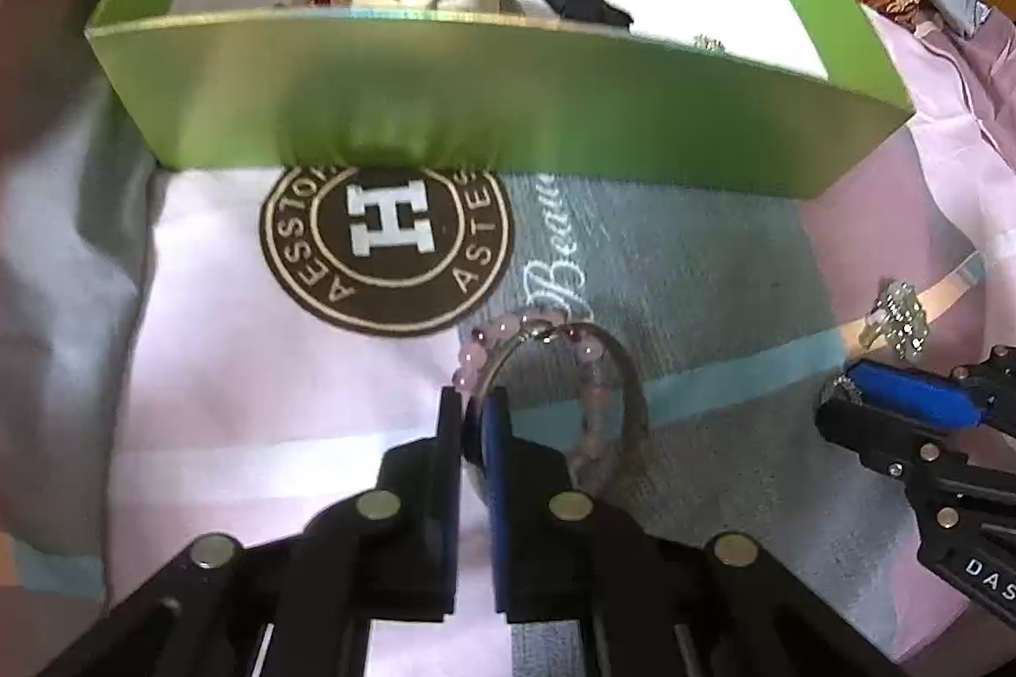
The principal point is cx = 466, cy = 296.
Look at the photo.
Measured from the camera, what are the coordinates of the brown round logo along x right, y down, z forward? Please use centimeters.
-2.4, -0.4, 16.8
